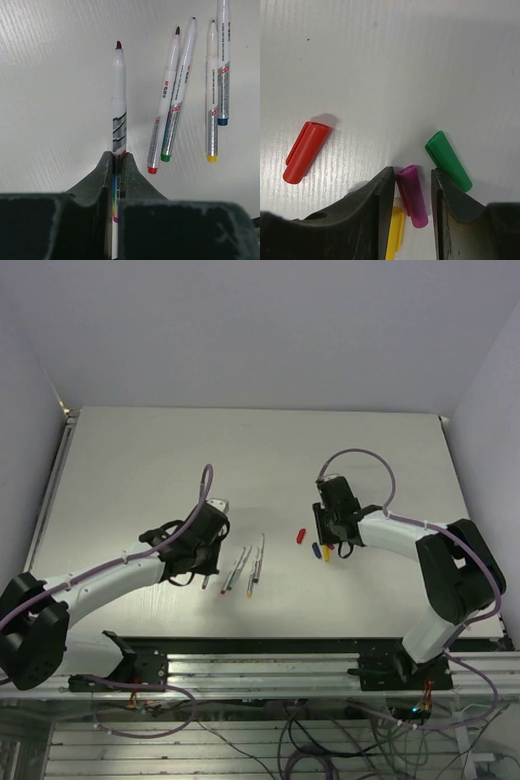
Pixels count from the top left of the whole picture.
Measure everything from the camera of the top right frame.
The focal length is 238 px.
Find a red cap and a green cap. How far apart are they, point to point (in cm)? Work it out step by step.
Red cap: at (306, 152), depth ~ 13.7 cm
Green cap: at (449, 161), depth ~ 14.2 cm
Difference in the image plane ~ 8.4 cm
Depth difference = 14.2 - 13.7 = 0.5 cm
Total distance = sqrt(difference in the image plane**2 + depth difference**2) = sqrt(8.4**2 + 0.5**2) = 8.4 cm
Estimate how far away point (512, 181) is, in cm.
15.6
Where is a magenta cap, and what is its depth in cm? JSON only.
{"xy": [412, 196], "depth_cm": 15.1}
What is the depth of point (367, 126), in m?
0.141
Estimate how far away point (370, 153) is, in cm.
14.6
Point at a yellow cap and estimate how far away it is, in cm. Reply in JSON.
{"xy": [395, 234], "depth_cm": 15.9}
